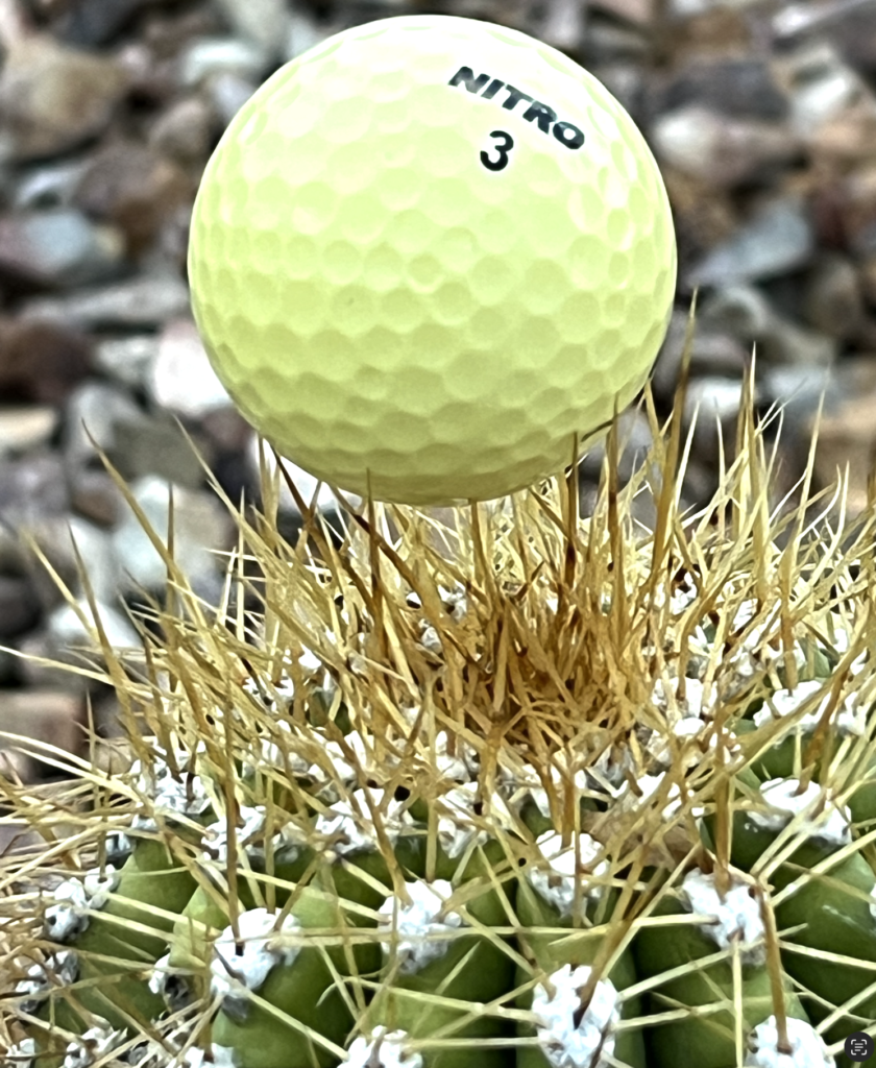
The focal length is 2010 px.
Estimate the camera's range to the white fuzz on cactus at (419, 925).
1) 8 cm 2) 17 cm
2) 17 cm
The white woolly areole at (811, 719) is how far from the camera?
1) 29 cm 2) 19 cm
2) 19 cm
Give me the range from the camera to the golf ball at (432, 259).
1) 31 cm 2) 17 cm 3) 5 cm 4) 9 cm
2) 17 cm
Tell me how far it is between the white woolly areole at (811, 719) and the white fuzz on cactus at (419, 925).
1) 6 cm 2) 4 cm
2) 4 cm
